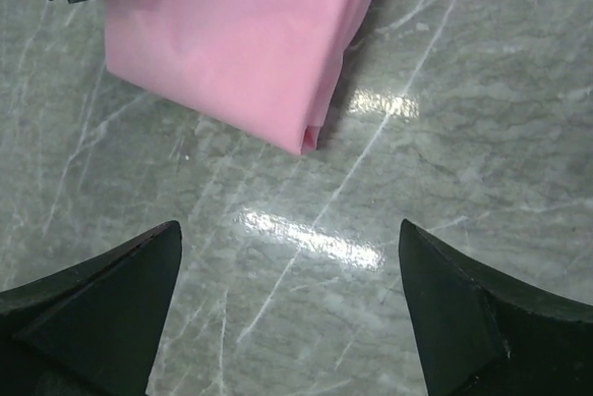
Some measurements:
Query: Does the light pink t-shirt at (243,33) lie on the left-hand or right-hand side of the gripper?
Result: left
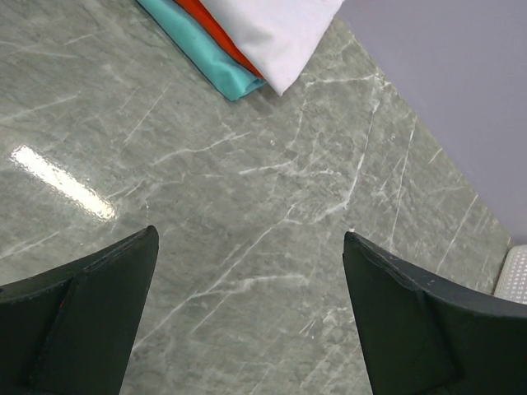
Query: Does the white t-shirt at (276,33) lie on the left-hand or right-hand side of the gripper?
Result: right
